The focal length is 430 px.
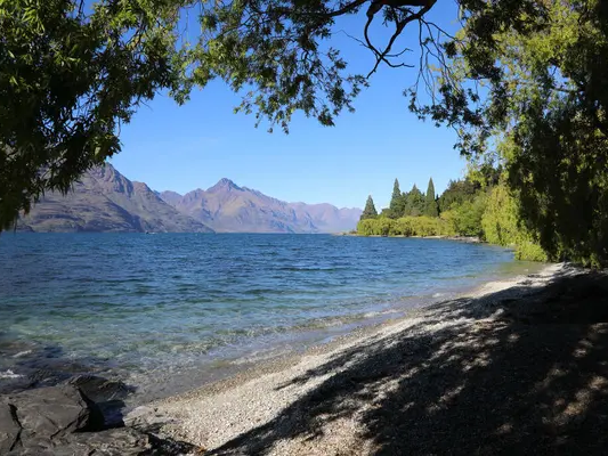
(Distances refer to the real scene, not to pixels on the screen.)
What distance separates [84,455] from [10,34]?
5.52 metres

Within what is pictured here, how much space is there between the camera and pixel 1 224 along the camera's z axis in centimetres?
284

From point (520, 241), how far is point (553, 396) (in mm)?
32933

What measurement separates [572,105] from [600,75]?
100 centimetres

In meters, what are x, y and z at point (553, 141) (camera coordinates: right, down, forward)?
(4.90, -1.69, 8.34)

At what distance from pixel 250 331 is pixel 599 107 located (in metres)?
12.4

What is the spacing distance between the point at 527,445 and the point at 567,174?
5.79m

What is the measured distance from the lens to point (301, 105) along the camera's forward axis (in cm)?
916

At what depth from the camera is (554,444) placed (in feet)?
14.1

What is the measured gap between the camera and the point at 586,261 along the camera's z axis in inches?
580

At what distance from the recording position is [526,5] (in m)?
7.26

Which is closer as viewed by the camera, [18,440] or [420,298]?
[18,440]

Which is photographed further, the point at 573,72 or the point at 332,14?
the point at 573,72

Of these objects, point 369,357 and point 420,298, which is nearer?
point 369,357

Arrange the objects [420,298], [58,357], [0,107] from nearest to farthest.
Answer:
[0,107]
[58,357]
[420,298]

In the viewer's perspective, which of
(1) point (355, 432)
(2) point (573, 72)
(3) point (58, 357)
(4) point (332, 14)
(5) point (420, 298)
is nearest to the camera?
(1) point (355, 432)

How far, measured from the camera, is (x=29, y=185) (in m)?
3.02

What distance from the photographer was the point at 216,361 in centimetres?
1207

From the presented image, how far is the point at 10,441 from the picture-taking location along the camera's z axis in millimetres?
6297

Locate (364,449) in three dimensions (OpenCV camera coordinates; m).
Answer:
(0.71, 2.61, 5.06)

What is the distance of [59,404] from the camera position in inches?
284

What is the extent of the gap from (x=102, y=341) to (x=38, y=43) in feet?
44.7

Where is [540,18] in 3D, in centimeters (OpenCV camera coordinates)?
(534, -473, 962)
